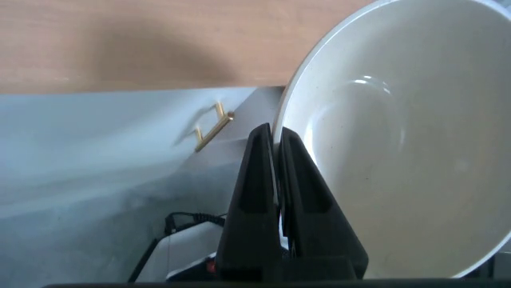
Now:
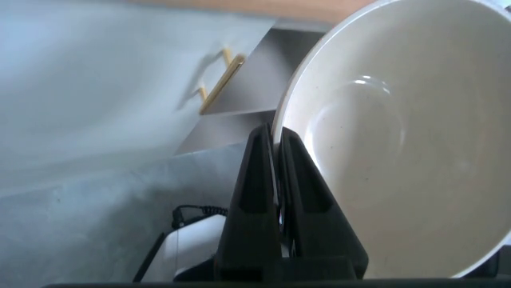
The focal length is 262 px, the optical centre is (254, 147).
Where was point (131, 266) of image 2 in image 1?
[124, 269]
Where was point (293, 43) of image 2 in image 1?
hidden
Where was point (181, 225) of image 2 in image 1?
[173, 231]
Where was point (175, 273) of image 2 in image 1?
[167, 275]
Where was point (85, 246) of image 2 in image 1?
[80, 250]
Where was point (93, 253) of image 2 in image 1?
[88, 256]
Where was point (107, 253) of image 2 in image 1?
[101, 256]
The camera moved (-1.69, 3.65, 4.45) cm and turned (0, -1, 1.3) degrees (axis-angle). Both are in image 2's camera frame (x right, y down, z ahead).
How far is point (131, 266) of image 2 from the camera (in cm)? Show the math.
Same point in image 1: (124, 269)
Lens distortion: small
Corrected for the turn = (124, 269) rotated by (0, 1, -1.3) degrees = (132, 271)
Shift in y = 271 - 266 = 5 px, too small to triangulate
Depth ≈ 75.7 cm
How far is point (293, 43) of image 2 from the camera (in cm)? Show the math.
Same point in image 1: hidden, so can't triangulate
Depth ≈ 76.0 cm
